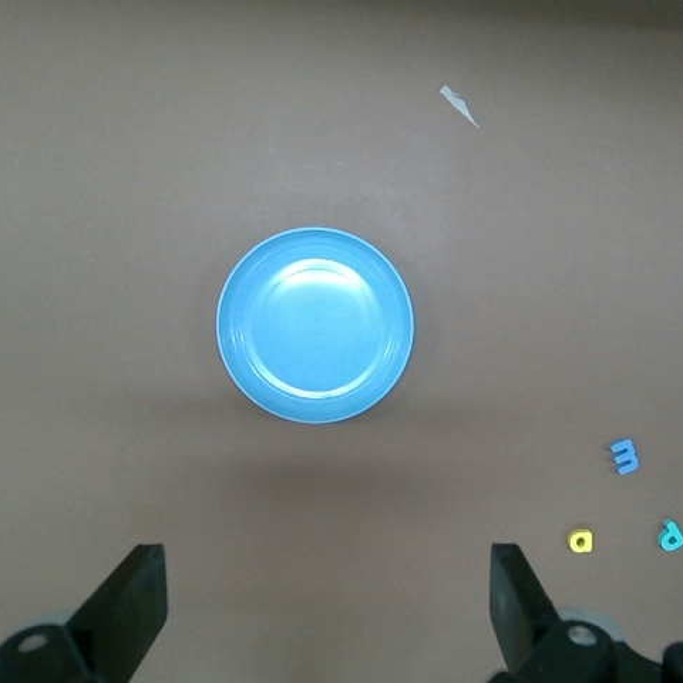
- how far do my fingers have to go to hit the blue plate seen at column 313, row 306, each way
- Left 0.042 meters, up 0.069 meters, forward 0.411 meters.
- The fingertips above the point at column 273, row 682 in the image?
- Yes.
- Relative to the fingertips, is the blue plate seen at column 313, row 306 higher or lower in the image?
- Higher.
